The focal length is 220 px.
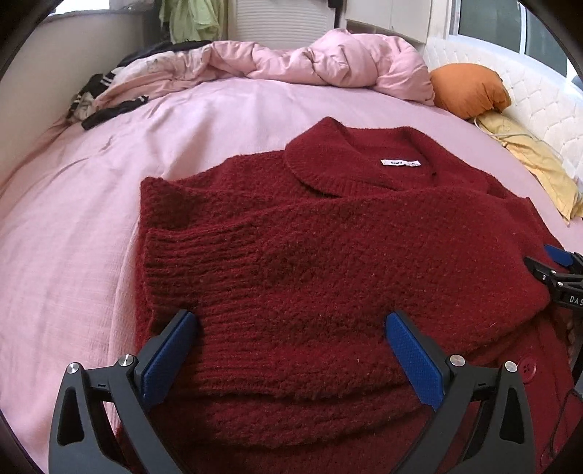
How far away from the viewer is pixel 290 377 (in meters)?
0.084

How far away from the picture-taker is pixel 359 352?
9.4cm

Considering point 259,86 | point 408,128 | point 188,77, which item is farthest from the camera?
point 188,77

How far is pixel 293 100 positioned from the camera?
39.1cm

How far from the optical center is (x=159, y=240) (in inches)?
4.39

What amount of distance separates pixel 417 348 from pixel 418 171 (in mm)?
222

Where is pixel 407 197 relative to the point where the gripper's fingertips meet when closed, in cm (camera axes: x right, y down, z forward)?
(8.4, -7.1, 1.3)

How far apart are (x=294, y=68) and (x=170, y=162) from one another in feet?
1.778

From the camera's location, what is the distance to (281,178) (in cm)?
18.3

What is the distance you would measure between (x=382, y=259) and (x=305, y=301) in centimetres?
4.9

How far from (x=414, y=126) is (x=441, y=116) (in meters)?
0.289

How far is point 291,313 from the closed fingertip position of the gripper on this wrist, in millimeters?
30

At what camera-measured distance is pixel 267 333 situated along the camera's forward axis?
0.097 metres

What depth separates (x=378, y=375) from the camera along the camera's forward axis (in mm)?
85

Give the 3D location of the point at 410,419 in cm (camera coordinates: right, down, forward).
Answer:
(5.7, 8.2, 7.2)

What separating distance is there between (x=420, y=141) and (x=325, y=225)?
0.246 metres

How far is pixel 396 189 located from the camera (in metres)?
0.180

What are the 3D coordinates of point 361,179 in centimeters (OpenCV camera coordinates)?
(6.1, -6.0, 18.2)

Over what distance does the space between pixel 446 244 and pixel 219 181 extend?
17.6cm

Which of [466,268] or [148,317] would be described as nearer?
[148,317]

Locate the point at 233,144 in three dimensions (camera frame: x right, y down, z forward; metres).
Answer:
(-0.068, -0.123, 0.240)

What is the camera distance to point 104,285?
0.107 metres

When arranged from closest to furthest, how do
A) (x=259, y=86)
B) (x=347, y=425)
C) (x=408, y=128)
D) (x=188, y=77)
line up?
(x=347, y=425) < (x=408, y=128) < (x=259, y=86) < (x=188, y=77)

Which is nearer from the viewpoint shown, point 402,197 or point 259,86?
point 402,197

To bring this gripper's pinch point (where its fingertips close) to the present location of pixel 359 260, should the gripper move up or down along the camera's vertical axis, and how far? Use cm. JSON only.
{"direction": "up", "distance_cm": 2.8}

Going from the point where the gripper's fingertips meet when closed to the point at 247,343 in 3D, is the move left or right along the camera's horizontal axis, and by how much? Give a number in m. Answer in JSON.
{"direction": "left", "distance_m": 0.020}

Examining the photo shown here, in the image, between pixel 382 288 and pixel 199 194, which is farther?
pixel 199 194
